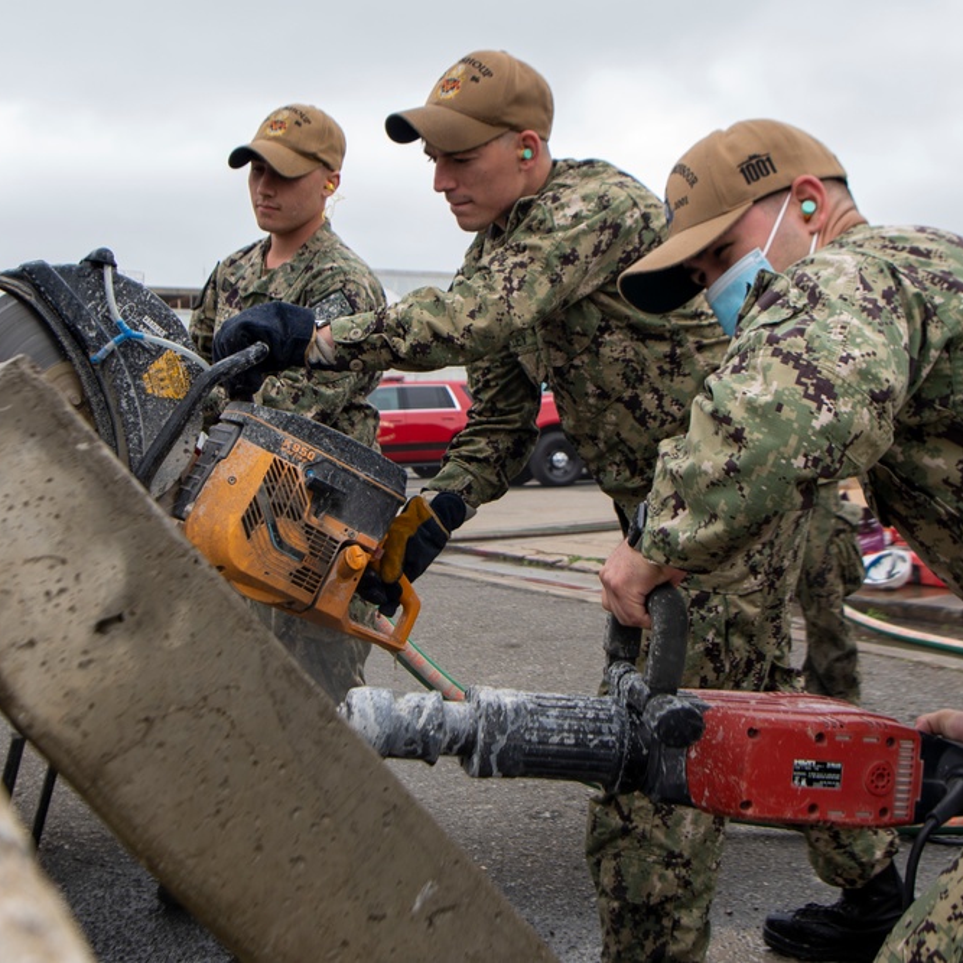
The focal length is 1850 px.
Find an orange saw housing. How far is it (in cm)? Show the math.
Position in the image: (293, 516)
Endpoints: (210, 432), (409, 628)
Span in the image = sqrt((409 - 210)^2 + (628 - 432)^2) = 279 px
Real span: about 34.7 cm
Distance from the camera = focal length * real span / span in the image = 1850 * 34.7 / 279 = 230.1 cm
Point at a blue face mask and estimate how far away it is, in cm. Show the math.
Position in the image: (741, 280)
Endpoints: (716, 319), (790, 194)
Span in the image = sqrt((790 - 716)^2 + (319 - 194)^2) = 145 px
Real span: about 16.1 cm
Distance from the camera = focal length * real span / span in the image = 1850 * 16.1 / 145 = 205.4 cm
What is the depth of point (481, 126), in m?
2.519
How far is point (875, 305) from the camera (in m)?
1.695
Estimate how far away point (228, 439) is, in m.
2.280
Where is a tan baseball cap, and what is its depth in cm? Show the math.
Position in the image: (721, 201)
Endpoints: (625, 296), (790, 126)
Span in the image = sqrt((790 - 625)^2 + (296 - 126)^2) = 237 px
Real span: about 25.1 cm
Distance from the camera = focal length * real span / span in the image = 1850 * 25.1 / 237 = 195.9 cm
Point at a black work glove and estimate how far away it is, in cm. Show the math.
Position in the image: (410, 547)
Endpoints: (368, 601), (452, 493)
Span in the image = sqrt((452 - 368)^2 + (601 - 493)^2) = 137 px
Real span: about 18.1 cm
Distance from the camera = focal length * real span / span in the image = 1850 * 18.1 / 137 = 244.4 cm
